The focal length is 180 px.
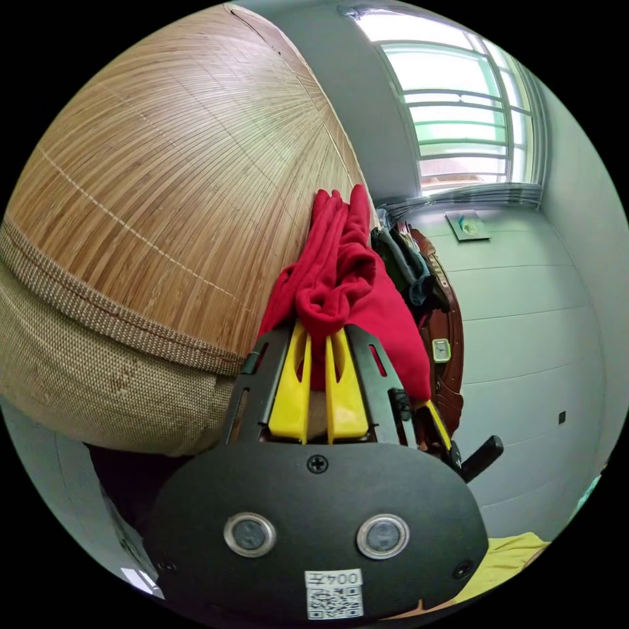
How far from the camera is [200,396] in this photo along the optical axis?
122 millimetres

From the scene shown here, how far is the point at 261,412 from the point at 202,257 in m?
0.128

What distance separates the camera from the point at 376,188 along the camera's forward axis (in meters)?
1.966

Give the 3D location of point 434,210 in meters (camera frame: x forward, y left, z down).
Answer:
(2.023, -1.671, -1.541)

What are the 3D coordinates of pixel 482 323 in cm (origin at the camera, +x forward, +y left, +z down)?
(138.1, -163.4, 3.0)

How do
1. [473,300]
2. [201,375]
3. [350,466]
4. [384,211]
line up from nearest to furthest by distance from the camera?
1. [350,466]
2. [201,375]
3. [473,300]
4. [384,211]

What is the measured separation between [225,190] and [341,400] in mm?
204

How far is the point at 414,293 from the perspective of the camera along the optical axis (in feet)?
3.345

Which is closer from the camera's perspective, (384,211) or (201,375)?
(201,375)

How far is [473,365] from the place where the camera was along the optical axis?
1300 millimetres

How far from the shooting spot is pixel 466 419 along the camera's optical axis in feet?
3.776

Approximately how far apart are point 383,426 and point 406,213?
9.277ft

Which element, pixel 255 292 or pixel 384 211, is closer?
pixel 255 292

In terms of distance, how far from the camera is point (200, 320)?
12.6 centimetres

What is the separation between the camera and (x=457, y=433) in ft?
3.733

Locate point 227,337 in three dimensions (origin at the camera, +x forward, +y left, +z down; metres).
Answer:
(0.148, 0.076, 0.015)

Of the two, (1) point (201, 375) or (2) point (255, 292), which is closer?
(1) point (201, 375)

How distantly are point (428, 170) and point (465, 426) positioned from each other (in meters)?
2.978

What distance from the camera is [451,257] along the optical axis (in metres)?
1.774

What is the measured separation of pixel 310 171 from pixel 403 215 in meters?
2.428

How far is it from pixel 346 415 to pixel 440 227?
2.833m

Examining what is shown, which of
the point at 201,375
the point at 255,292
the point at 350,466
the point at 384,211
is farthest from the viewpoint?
the point at 384,211

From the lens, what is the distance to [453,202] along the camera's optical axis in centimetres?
181.1
